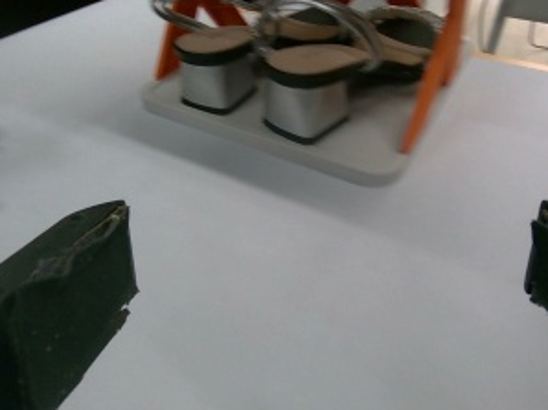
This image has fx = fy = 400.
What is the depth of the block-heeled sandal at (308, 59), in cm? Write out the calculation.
Actual size ≈ 9.5 cm
Opposite edges: (273, 129), (337, 3)
Size in the image = √((337 − 273)² + (129 − 3)²) = 141 px
Distance from the camera = focal length × actual size ÷ size in the image = 400 × 9.5 ÷ 141 = 27.0 cm
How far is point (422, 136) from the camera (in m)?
0.308
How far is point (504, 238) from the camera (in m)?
0.235
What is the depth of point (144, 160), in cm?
29.8
